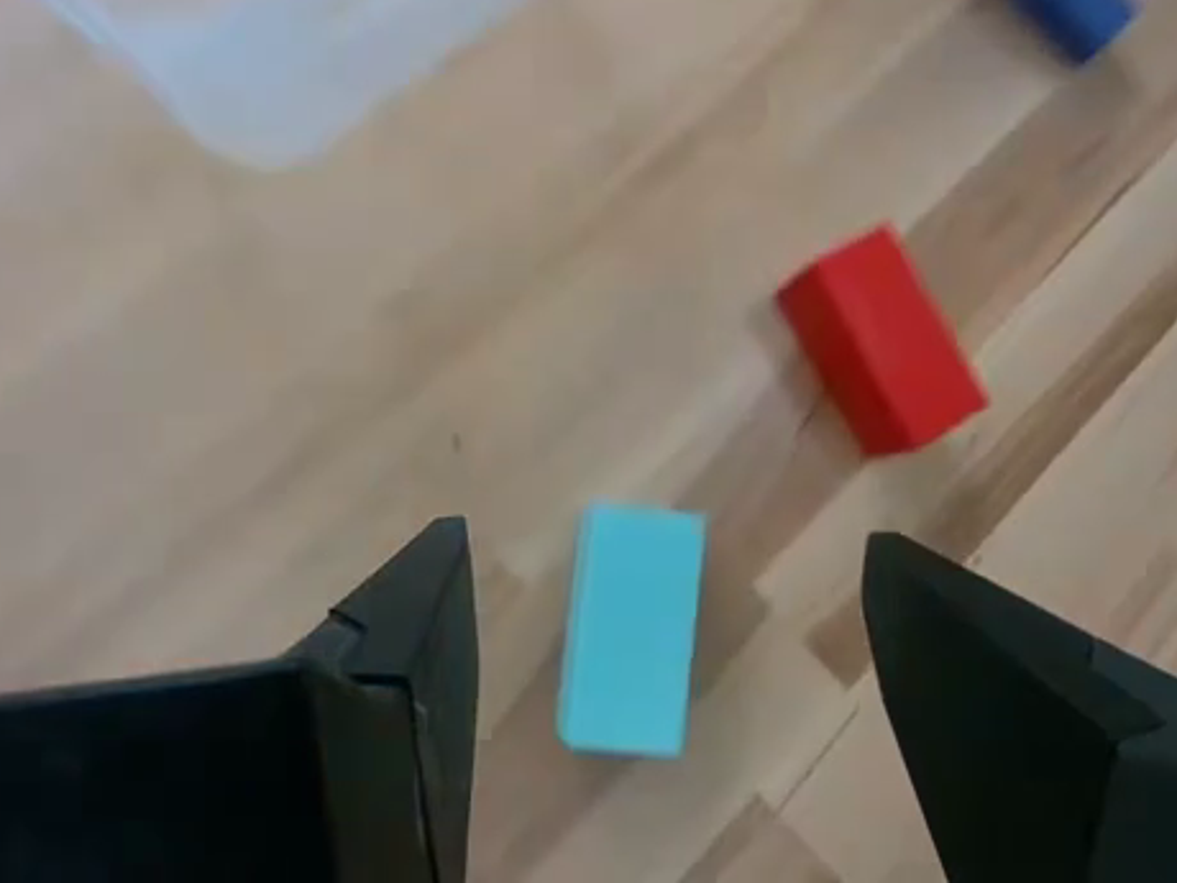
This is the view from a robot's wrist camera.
Along whichever side is longest, how long is the teal block, in cm?
6.3

Width of the teal block please. I need it in cm.
3.3

For this image, determine the depth of the teal block. I need it in cm.
21.7

